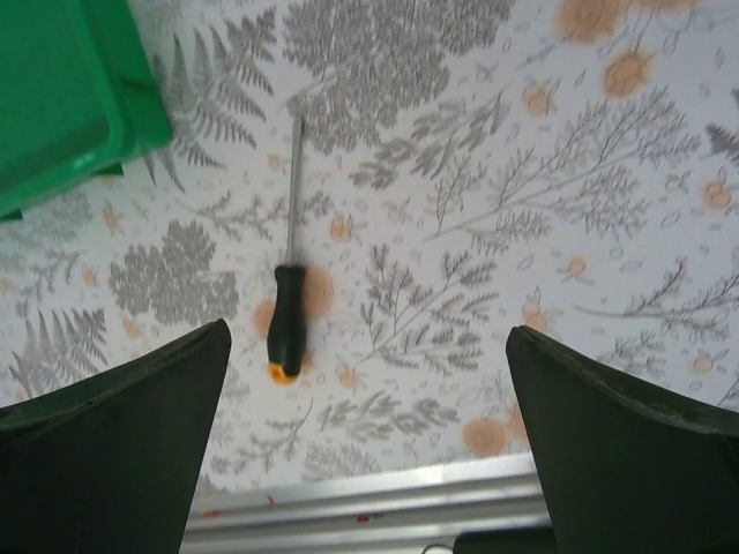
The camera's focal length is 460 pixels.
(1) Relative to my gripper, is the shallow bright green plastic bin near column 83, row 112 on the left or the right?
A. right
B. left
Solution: B.
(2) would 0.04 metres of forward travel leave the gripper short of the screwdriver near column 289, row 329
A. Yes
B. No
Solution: A.
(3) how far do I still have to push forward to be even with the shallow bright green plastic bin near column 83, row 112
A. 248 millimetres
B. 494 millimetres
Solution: A.
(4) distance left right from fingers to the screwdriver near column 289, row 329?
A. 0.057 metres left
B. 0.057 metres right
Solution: A.
